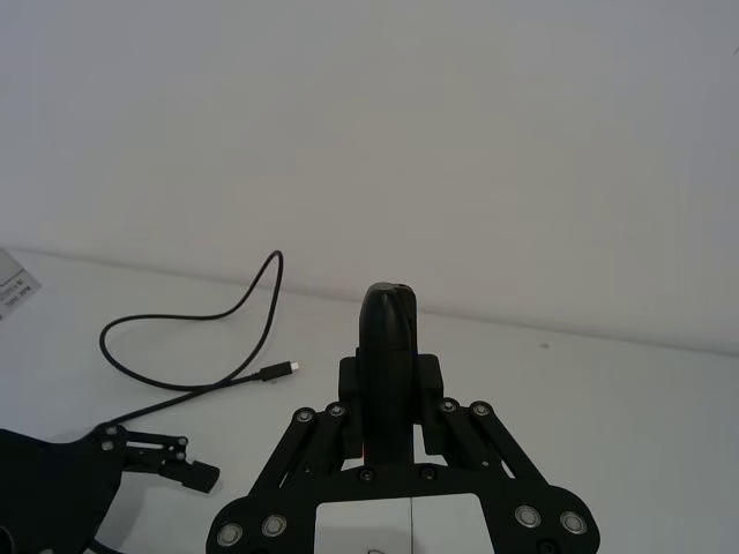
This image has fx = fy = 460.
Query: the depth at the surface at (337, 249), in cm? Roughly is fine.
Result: 54 centimeters
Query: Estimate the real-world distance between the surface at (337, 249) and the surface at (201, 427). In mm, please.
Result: 261 millimeters
